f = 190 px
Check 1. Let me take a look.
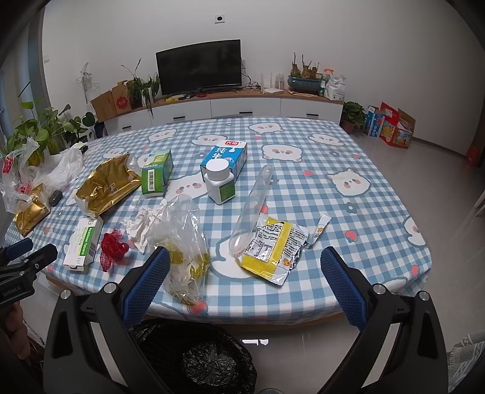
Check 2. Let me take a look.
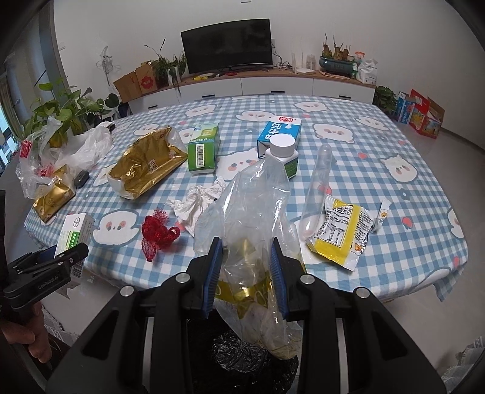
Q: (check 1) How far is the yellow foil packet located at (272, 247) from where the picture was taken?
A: roughly 24.2 cm
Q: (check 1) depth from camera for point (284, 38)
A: roughly 114.7 cm
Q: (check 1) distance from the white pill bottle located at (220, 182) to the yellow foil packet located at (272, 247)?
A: roughly 13.1 cm
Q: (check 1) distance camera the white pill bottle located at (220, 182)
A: roughly 29.5 cm
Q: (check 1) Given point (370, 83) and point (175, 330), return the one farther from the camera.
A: point (370, 83)
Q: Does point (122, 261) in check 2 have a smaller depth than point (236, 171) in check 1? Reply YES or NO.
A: YES
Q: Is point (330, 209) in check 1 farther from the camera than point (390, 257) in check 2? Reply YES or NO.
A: YES
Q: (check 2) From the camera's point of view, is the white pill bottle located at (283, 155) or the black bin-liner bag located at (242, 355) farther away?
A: the black bin-liner bag
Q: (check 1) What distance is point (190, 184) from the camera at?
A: roughly 36.7 cm
